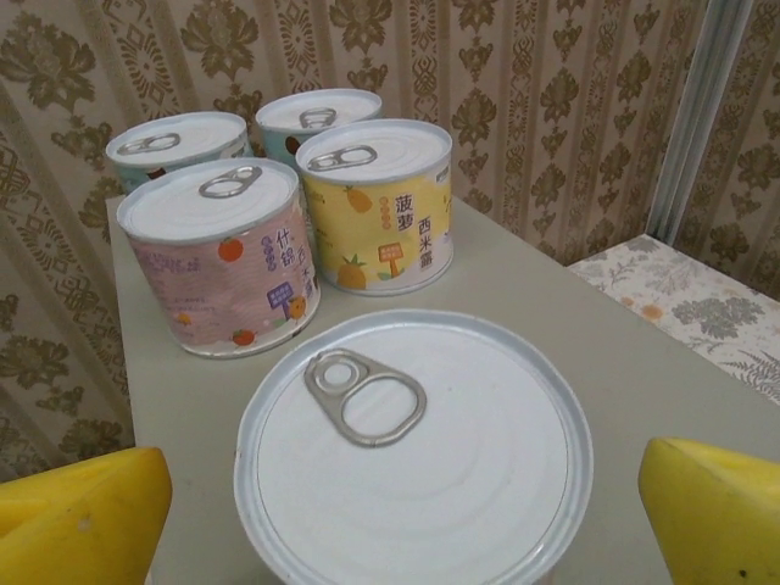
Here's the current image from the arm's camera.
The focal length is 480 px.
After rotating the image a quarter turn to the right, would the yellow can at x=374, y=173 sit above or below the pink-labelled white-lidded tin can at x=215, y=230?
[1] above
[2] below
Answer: [2]
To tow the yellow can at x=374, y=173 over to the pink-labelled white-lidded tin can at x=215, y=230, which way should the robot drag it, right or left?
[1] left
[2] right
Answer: [1]
